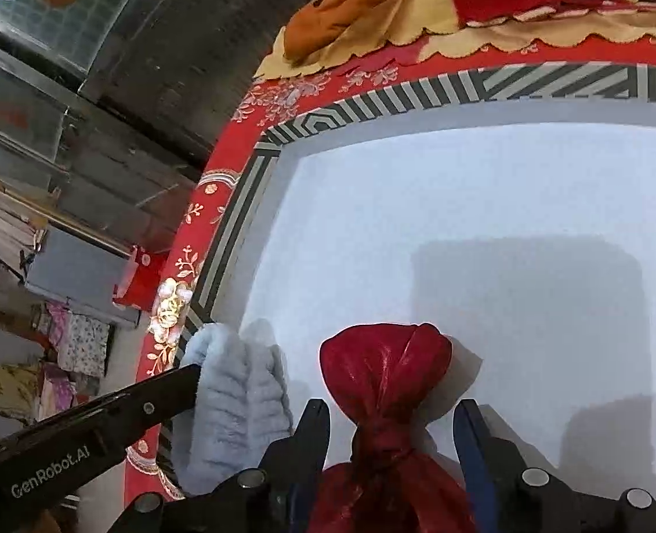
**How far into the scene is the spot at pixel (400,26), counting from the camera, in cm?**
24.3 centimetres

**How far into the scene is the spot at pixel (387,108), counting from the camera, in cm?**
18.1 centimetres

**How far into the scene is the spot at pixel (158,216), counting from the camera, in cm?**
161.7 centimetres

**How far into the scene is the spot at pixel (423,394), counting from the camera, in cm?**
11.4 centimetres

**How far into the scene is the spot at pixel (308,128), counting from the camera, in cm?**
21.7 centimetres

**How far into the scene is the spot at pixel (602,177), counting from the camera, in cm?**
11.4 centimetres

